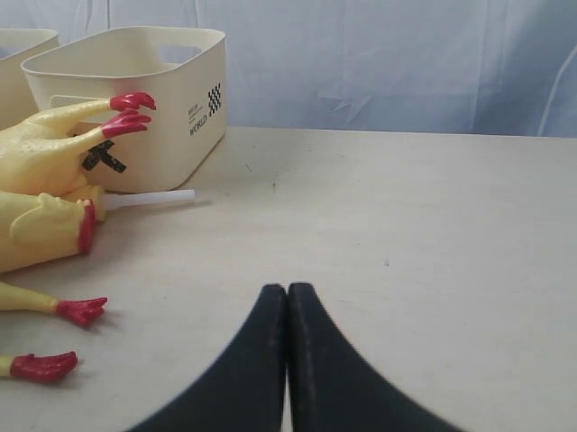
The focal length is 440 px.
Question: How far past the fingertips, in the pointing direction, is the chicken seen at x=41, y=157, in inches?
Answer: 12

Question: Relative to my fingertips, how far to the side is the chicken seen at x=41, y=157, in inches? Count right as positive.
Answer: -9

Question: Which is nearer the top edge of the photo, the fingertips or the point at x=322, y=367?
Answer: the fingertips

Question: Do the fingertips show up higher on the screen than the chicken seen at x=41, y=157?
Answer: no

